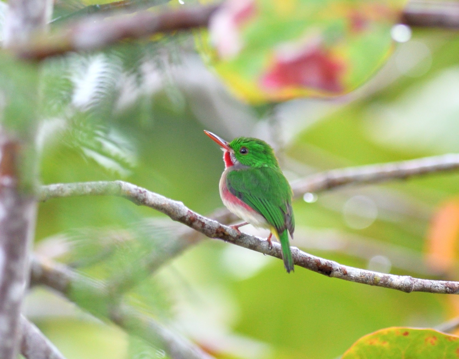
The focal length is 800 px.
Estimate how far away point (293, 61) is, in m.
0.343
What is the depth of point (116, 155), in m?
0.266
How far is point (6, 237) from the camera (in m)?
0.323
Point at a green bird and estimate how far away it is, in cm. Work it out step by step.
Pixel: (258, 189)
Endpoints: (205, 130), (292, 269)
Size in pixels = sqrt((292 - 205)^2 + (269 - 130)^2) = 164 px
Physical size ≈ 9.8 cm
Distance = focal length * physical size / size in pixels = 800 * 9.8 / 164 = 47.8 cm
